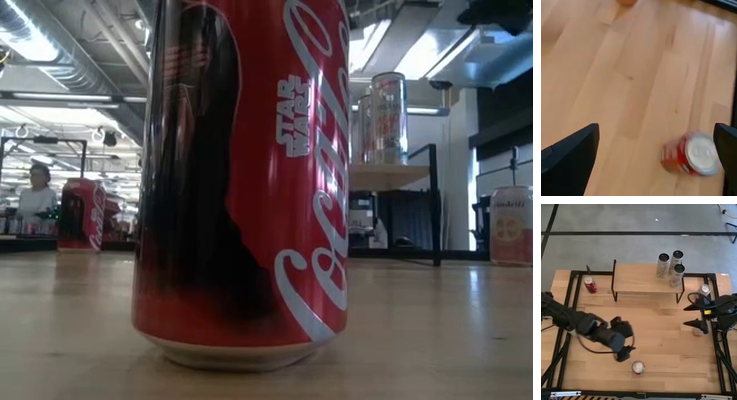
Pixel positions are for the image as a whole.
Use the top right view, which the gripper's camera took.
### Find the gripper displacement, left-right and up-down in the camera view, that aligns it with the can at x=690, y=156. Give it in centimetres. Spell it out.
Six centimetres right and ten centimetres down

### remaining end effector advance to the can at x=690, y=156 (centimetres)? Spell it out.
Eleven centimetres

